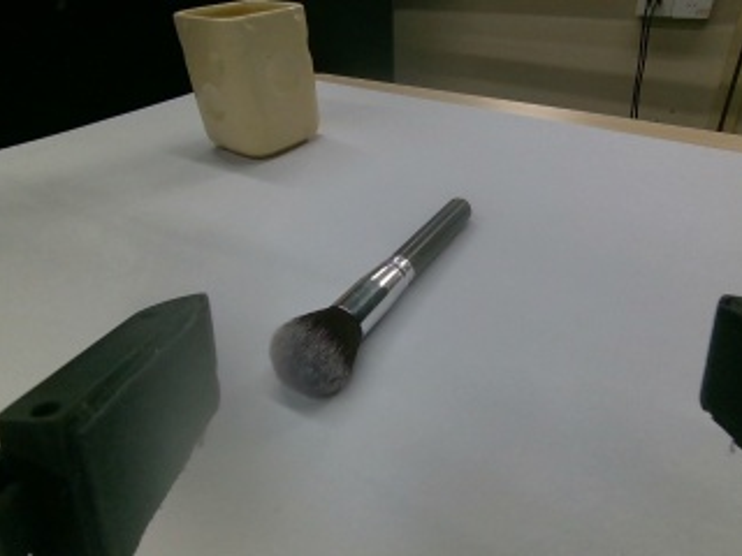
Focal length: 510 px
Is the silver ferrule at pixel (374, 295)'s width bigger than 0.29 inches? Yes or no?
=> yes
